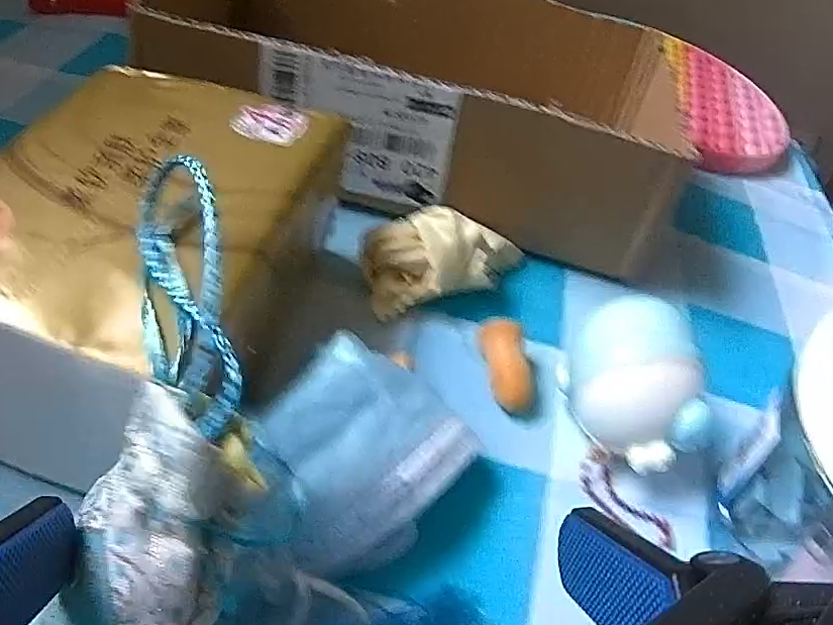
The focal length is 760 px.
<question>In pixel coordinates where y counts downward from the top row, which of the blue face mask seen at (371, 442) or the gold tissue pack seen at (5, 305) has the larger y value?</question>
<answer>The blue face mask</answer>
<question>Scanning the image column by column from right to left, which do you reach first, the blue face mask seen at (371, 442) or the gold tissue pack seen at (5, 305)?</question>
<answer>The blue face mask</answer>
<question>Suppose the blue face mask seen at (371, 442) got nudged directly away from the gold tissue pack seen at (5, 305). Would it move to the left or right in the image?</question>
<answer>Right</answer>
